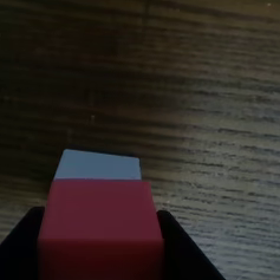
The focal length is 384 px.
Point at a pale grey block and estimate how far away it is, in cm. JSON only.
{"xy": [98, 164], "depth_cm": 12.0}
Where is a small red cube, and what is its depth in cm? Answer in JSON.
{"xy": [97, 248], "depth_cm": 7.5}
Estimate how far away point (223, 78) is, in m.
0.125
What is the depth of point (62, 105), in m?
0.130
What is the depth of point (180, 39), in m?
0.123
